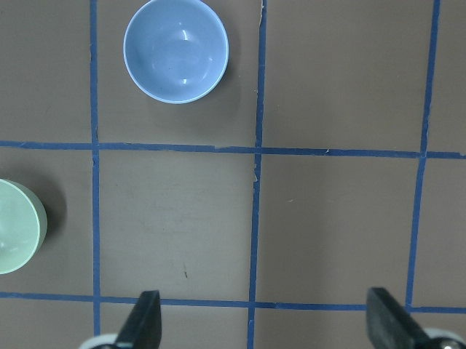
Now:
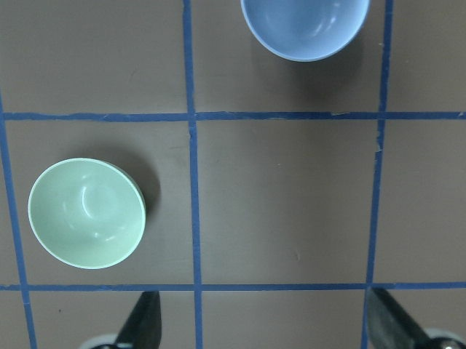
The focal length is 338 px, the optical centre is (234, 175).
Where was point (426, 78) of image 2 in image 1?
[294, 120]
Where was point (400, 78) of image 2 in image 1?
[272, 120]
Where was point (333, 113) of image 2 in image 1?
[215, 147]
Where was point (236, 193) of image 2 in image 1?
[132, 214]
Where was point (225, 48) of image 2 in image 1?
[123, 90]
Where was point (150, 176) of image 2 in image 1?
[58, 196]
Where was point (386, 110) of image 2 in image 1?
[262, 145]
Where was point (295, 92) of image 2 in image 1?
[183, 129]
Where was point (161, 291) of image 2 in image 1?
[64, 301]
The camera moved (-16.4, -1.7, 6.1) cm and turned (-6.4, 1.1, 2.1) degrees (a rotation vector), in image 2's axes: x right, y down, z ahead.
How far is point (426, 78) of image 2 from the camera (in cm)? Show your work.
Match in image 1: (294, 120)
Lens distortion: small
With the camera's turn undone = (294, 120) rotated by (6.4, -1.1, -2.1) degrees = (286, 78)
Disparity in x = 286 - 426 = -140 px
Pixels from centre = 286 - 234 = 52 px
Depth = (focal length * move right - pixels from centre * move ahead) / disparity = (338 * (-16.4) - 52 * 6.1) / (-140) = (-5543.2 - 317.2) / (-140) = -5860.4 / (-140) = 41.9 cm
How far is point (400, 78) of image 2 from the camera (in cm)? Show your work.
Match in image 1: (272, 120)
Lens distortion: small
With the camera's turn undone = (272, 120) rotated by (6.4, -1.1, -2.1) degrees = (264, 79)
Disparity in x = 264 - 400 = -136 px
Pixels from centre = 264 - 234 = 30 px
Depth = (focal length * move right - pixels from centre * move ahead) / disparity = (338 * (-16.4) - 30 * 6.1) / (-136) = (-5543.2 - 183) / (-136) = -5726.2 / (-136) = 42.1 cm
